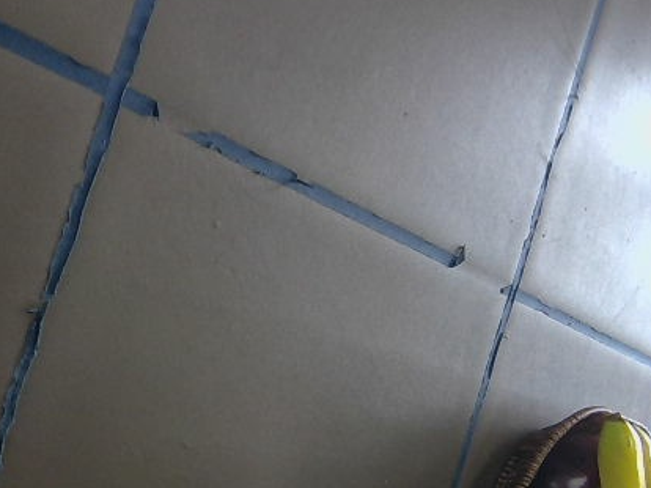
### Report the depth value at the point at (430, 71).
About 51.0 cm

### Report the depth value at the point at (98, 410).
About 35.9 cm

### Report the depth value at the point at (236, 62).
About 39.4 cm

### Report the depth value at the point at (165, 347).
About 38.3 cm

